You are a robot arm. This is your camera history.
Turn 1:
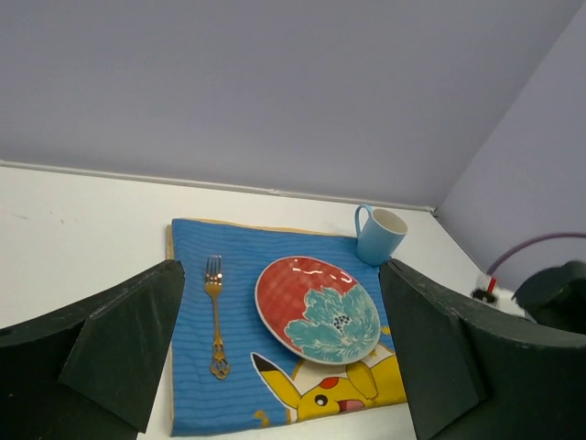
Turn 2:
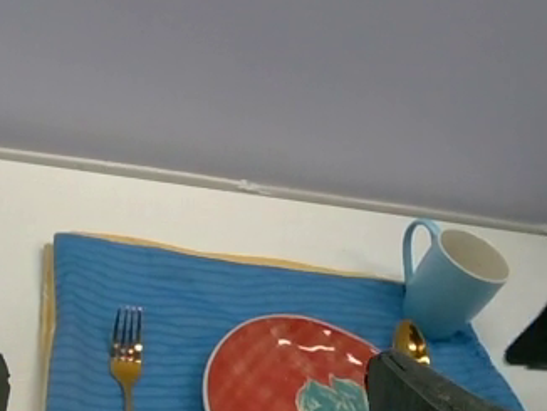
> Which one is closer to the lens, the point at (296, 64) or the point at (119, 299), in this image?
point at (119, 299)
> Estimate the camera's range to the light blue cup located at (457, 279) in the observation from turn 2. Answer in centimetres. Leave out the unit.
66.6
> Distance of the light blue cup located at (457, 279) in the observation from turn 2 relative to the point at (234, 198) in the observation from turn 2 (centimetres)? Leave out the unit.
27.4
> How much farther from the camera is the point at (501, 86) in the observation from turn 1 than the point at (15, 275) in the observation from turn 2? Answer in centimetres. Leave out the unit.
29.7
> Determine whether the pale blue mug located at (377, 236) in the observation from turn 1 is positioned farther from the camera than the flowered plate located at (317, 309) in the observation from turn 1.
yep
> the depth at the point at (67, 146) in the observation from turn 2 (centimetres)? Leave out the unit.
74.6
